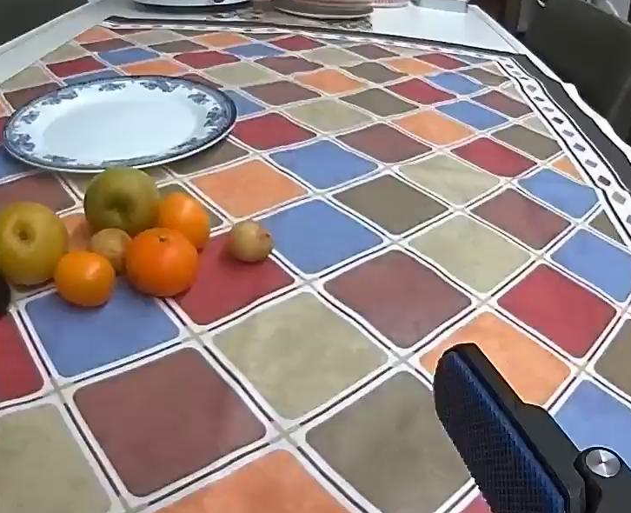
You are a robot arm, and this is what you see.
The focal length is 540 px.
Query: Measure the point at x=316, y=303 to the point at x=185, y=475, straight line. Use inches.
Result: 5.0 inches
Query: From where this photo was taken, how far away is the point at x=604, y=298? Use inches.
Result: 12.9 inches
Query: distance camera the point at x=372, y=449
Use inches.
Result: 9.0 inches
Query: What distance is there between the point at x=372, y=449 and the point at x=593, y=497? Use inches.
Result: 6.6 inches
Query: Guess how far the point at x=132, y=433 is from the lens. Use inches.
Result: 8.6 inches
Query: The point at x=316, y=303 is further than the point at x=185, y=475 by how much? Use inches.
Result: 3.7 inches
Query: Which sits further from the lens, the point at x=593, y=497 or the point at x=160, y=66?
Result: The point at x=160, y=66
